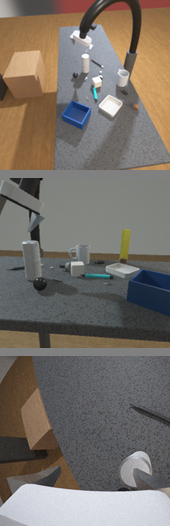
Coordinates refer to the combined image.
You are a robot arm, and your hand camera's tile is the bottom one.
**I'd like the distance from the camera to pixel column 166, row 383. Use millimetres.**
It's 240 mm away.

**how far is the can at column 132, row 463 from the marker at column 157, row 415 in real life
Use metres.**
~0.168 m

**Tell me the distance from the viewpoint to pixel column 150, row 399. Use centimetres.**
About 26.4 cm from the camera.

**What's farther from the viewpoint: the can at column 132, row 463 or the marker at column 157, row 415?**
The marker is the more distant one.

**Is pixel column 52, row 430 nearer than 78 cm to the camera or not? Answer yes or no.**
No

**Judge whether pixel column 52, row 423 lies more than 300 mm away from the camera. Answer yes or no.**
Yes

